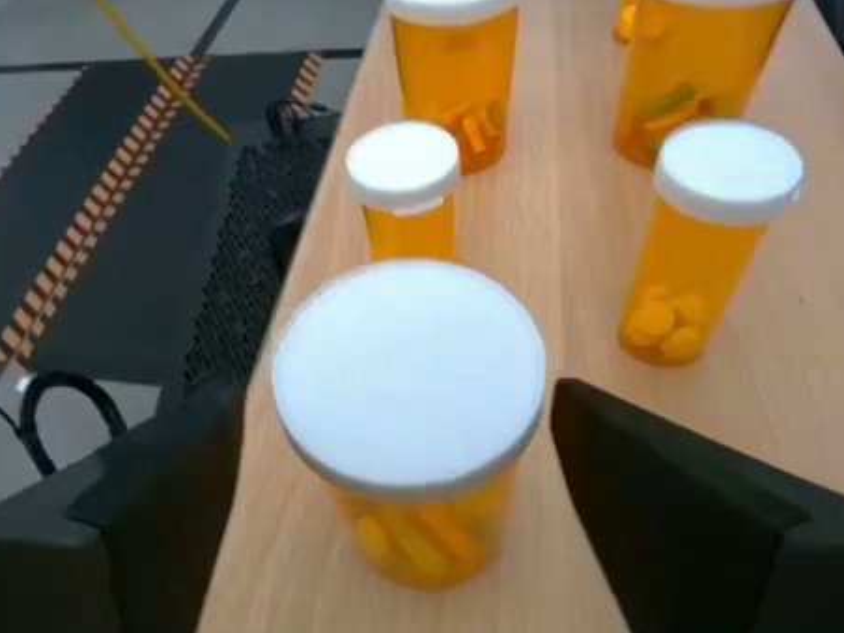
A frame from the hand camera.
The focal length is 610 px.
In this image, is the white cap at x=407, y=357 narrower than 1 inch?
a: Yes b: No
Answer: b: No
